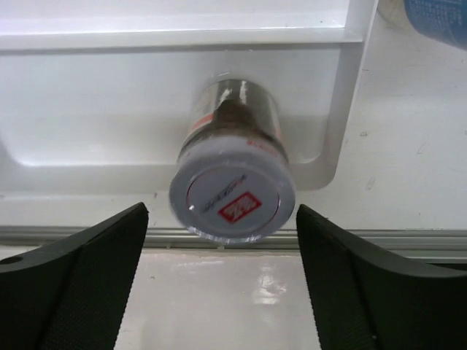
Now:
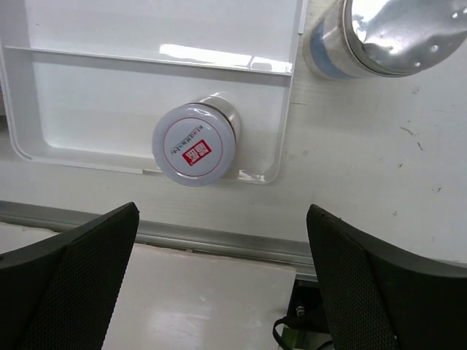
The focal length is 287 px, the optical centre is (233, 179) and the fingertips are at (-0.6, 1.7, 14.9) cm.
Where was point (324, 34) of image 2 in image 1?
out of view
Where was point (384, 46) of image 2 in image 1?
out of view
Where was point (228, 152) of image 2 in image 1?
[287, 201]
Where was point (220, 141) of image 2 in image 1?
[275, 191]
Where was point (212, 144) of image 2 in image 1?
[263, 195]
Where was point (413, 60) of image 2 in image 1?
out of view
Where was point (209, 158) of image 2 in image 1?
[259, 213]
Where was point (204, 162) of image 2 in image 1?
[252, 218]
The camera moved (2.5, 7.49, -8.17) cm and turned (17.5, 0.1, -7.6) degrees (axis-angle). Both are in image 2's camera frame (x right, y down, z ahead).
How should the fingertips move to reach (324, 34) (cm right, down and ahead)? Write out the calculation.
In image 1: out of view, so can't triangulate
Depth ≈ 18.2 cm
Right of the camera = (x - centre x) * depth / focal length = (324 - 233) * 18.2 / 287 = 5.8 cm
Down from the camera = (y - centre y) * depth / focal length = (34 - 179) * 18.2 / 287 = -9.2 cm
Offset = (right, down, depth) - fingertips = (5.8, -9.2, 18.2) - (-0.6, 1.7, 14.9) = (6.4, -10.9, 3.3) cm
If I closed now, would that point be between the fingertips? no
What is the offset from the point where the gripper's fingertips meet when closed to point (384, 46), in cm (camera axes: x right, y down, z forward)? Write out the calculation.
In image 1: out of view, so can't triangulate
Depth ≈ 13.3 cm
Right of the camera ≈ 7.1 cm
Down from the camera ≈ -6.3 cm
Offset = (right, down, depth) - fingertips = (7.1, -6.3, 13.3) - (-0.6, 1.7, 14.9) = (7.7, -8.0, -1.6) cm
If I closed now, would that point be between the fingertips? no
